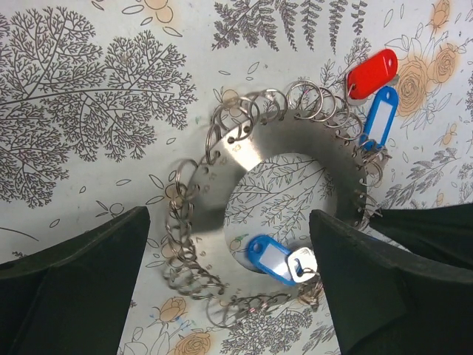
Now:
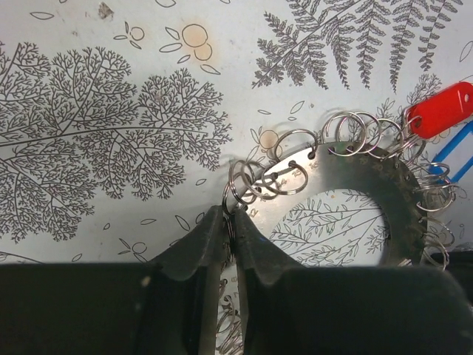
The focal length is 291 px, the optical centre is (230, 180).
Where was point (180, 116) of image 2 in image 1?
[147, 77]
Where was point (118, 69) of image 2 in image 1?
[82, 31]
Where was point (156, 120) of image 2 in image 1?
[124, 81]
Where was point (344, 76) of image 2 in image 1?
[292, 39]
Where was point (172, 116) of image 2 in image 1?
[139, 78]
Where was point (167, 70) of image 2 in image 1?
[131, 32]
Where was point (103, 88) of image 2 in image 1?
[68, 49]
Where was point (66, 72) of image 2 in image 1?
[28, 33]
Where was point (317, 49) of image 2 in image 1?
[267, 14]
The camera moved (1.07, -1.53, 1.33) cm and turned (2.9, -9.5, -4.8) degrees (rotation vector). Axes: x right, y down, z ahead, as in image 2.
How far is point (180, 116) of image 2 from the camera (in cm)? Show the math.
In image 1: (147, 77)
Lens distortion: small
Corrected for the turn = (147, 77) rotated by (-2.9, 9.5, 4.8) degrees = (206, 92)
Shift in x = 206 - 180 = 26 px
Pixels from centre = 206 - 230 = -24 px
Depth = (focal length * move right - pixels from centre * move ahead) / shift = (291 * 1.07 - (-24) * 1.33) / 26 = (311.37 - (-31.92)) / 26 = 343.29 / 26 = 13.2 cm
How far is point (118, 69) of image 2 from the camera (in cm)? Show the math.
In image 1: (82, 31)
Lens distortion: small
Corrected for the turn = (82, 31) rotated by (-2.9, 9.5, 4.8) degrees = (152, 49)
Shift in x = 152 - 118 = 34 px
Pixels from centre = 152 - 230 = -78 px
Depth = (focal length * move right - pixels from centre * move ahead) / shift = (291 * 1.07 - (-78) * 1.33) / 34 = (311.37 - (-103.74)) / 34 = 415.11 / 34 = 12.2 cm
